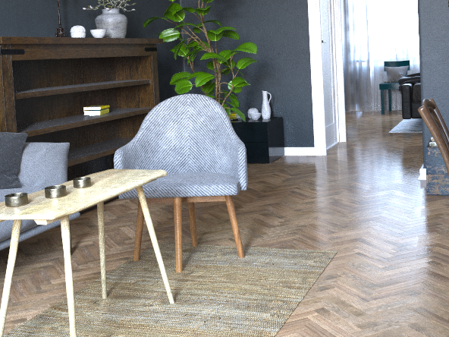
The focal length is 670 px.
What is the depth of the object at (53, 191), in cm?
234.1
